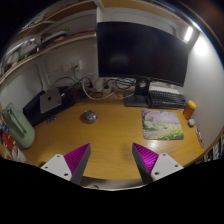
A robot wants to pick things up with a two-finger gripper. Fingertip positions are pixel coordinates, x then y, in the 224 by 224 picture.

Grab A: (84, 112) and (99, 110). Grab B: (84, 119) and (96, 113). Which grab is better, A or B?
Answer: B

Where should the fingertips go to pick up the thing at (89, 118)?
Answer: [[83, 117], [99, 117]]

